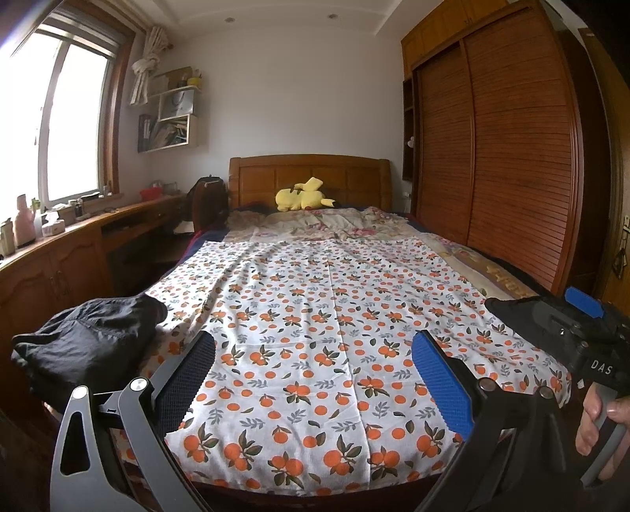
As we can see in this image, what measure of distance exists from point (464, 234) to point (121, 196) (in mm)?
2556

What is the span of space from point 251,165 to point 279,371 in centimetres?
198.6

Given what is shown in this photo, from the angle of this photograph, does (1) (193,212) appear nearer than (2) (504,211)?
No

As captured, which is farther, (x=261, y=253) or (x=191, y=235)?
(x=191, y=235)

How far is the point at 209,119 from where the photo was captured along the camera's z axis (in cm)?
185.8

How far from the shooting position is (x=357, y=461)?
25.2 cm

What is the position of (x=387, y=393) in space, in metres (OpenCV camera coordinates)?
(0.131, 0.229, 0.374)

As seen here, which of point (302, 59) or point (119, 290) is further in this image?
point (302, 59)

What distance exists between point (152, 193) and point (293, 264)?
167.2cm

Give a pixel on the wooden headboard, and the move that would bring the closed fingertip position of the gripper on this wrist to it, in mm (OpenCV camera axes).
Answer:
[308,173], offset (-48, -855, 1933)

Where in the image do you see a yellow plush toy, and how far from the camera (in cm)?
[301,196], 194.0 cm

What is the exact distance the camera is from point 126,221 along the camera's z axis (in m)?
1.23

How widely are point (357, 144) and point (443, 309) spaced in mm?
1934

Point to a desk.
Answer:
(79, 244)

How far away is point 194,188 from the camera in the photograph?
193.1 cm

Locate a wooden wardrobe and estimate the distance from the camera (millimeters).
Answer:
[493, 149], 894 millimeters

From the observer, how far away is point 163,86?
1515 millimetres

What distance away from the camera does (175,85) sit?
155.1 centimetres

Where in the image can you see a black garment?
(86,342)

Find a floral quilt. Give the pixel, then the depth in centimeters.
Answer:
(315, 225), 170.0 centimeters

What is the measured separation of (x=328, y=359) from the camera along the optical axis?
19.01 inches

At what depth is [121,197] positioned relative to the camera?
1.49 metres

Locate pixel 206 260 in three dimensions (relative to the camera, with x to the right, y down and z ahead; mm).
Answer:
(-505, -18, 1059)
